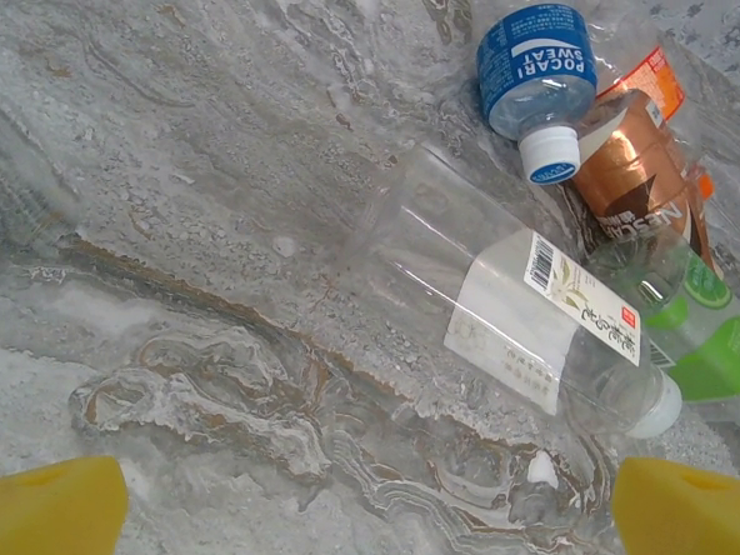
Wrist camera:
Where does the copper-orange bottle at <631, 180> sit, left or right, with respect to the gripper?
right
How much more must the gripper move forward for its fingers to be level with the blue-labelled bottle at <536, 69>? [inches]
8.7in
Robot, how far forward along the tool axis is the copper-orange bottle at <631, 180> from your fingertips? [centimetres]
21.8cm
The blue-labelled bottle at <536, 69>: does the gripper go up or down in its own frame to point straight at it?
up
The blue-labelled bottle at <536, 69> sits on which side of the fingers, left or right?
right
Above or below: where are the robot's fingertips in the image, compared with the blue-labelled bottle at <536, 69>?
below
